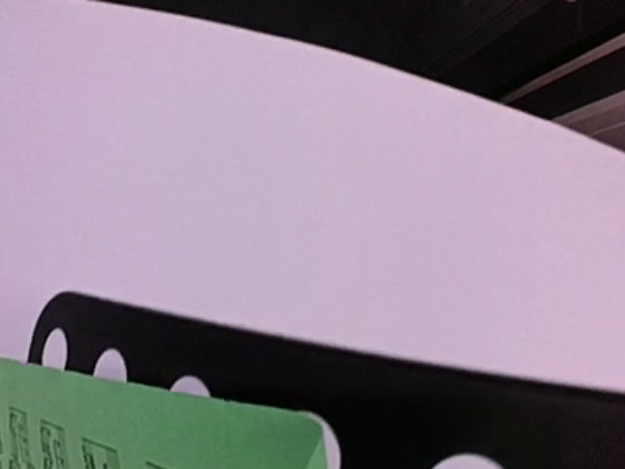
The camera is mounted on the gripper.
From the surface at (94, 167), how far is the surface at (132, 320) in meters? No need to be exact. 0.34
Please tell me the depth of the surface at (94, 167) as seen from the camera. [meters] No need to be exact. 0.47
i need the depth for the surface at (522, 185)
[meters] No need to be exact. 0.56
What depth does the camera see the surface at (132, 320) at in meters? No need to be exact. 0.17
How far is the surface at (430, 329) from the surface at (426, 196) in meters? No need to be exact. 0.13
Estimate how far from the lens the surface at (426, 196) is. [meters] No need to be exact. 0.53
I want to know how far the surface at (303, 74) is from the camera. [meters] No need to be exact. 0.51
